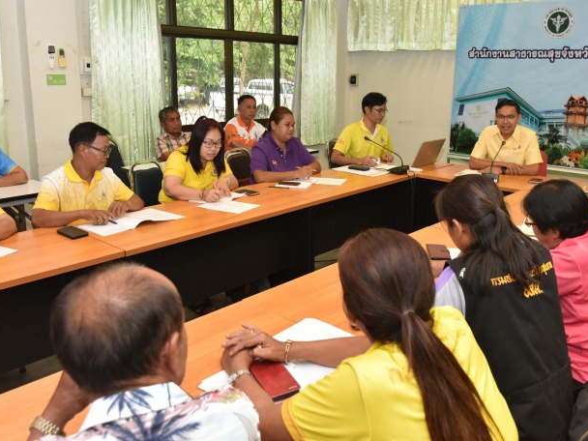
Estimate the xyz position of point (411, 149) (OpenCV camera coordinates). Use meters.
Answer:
(1.38, -0.83, 6.62)

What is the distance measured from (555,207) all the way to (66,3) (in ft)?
14.1

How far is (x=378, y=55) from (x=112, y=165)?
11.6ft

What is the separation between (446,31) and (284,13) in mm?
1786

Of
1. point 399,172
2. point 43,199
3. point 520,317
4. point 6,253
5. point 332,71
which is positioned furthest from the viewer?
point 332,71

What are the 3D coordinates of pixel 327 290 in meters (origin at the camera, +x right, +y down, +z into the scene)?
(0.12, 0.25, 2.01)

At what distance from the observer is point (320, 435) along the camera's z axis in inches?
40.5

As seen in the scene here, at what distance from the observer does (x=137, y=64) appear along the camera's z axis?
5070 mm

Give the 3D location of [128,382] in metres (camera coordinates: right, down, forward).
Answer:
(-0.24, 0.24, 0.83)

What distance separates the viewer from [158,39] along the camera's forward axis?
5.16m

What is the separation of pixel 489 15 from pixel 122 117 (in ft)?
11.5

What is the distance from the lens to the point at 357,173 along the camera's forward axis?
14.4 ft

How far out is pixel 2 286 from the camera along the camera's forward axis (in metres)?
2.05

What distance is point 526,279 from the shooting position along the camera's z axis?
4.38 feet

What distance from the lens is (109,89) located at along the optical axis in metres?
4.93

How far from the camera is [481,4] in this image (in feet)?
17.8

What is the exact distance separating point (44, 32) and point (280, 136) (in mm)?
2116

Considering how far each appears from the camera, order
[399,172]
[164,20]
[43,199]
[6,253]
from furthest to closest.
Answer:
[164,20] → [399,172] → [43,199] → [6,253]

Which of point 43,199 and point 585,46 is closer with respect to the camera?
point 43,199

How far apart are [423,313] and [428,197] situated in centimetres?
354

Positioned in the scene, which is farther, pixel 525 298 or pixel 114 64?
pixel 114 64

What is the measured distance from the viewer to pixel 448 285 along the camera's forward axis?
4.61ft

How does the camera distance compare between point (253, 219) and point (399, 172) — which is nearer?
point (253, 219)
